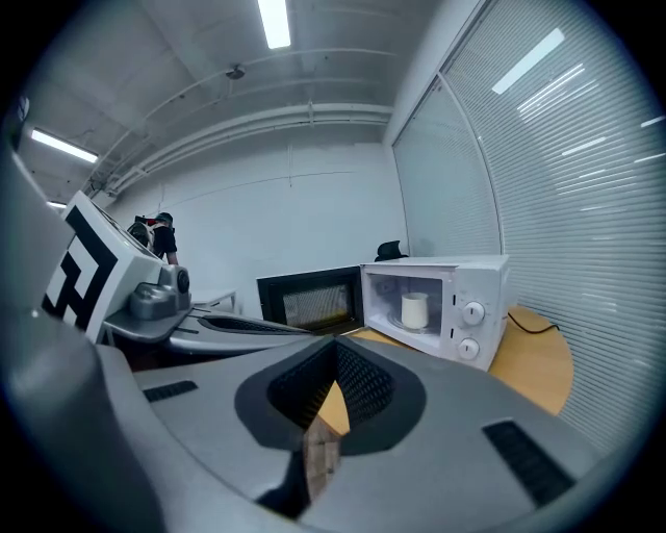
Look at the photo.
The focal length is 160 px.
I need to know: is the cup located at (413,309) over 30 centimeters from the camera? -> yes
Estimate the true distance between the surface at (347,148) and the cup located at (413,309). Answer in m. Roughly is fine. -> 2.55 meters
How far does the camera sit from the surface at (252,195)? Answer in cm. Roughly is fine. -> 205 centimeters
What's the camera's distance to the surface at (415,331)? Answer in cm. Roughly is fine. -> 44 centimeters
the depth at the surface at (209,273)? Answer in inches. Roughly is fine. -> 78 inches
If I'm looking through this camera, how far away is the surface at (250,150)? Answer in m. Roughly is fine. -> 2.03 meters
